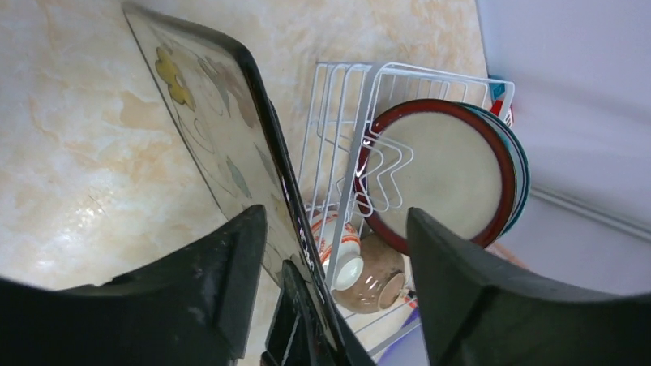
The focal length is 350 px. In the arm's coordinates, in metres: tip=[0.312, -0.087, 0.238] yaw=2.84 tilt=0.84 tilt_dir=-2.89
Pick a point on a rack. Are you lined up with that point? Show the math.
Rack: pixel (348, 116)
Where the gripper would land, going straight down: (151, 108)
Gap right in the image ~ 0.230 m
Gap up in the image ~ -0.056 m
Image right, in the arm's axes = (cos(yaw), sin(yaw)) = (cos(2.84), sin(2.84)) = (-0.955, 0.297)
Image up, in the arm's axes = (-sin(yaw), cos(yaw)) = (-0.297, -0.955)
Move = gap right * image right + gap up * image up = 0.230 * (-0.955, 0.297) + (-0.056) * (-0.297, -0.955) = (-0.203, 0.122) m
New position = tip + move = (0.312, -0.087) + (-0.203, 0.122) = (0.109, 0.035) m
Length of the move = sqrt((-0.203)**2 + 0.122**2) = 0.237 m
Lined up (within 0.02 m)? 0.237 >= 0.02, so no
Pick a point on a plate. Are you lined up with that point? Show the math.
Plate: pixel (455, 183)
Where the gripper would land, going straight down: (151, 108)
Gap right in the image ~ 0.274 m
Gap up in the image ~ -0.117 m
Image right, in the arm's axes = (cos(yaw), sin(yaw)) = (cos(2.84), sin(2.84)) = (-0.955, 0.297)
Image up, in the arm's axes = (-sin(yaw), cos(yaw)) = (-0.297, -0.955)
Move = gap right * image right + gap up * image up = 0.274 * (-0.955, 0.297) + (-0.117) * (-0.297, -0.955) = (-0.227, 0.193) m
New position = tip + move = (0.312, -0.087) + (-0.227, 0.193) = (0.085, 0.106) m
Length of the move = sqrt((-0.227)**2 + 0.193**2) = 0.298 m
Lined up (within 0.02 m)? 0.298 >= 0.02, so no
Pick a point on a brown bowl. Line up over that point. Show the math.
Brown bowl: pixel (374, 293)
Where the gripper would land, going straight down: (151, 108)
Gap right in the image ~ 0.212 m
Gap up in the image ~ -0.298 m
Image right, in the arm's axes = (cos(yaw), sin(yaw)) = (cos(2.84), sin(2.84)) = (-0.955, 0.297)
Image up, in the arm's axes = (-sin(yaw), cos(yaw)) = (-0.297, -0.955)
Move = gap right * image right + gap up * image up = 0.212 * (-0.955, 0.297) + (-0.298) * (-0.297, -0.955) = (-0.114, 0.348) m
New position = tip + move = (0.312, -0.087) + (-0.114, 0.348) = (0.198, 0.261) m
Length of the move = sqrt((-0.114)**2 + 0.348**2) = 0.366 m
Lined up before moving (within 0.02 m)? 0.366 >= 0.02, so no
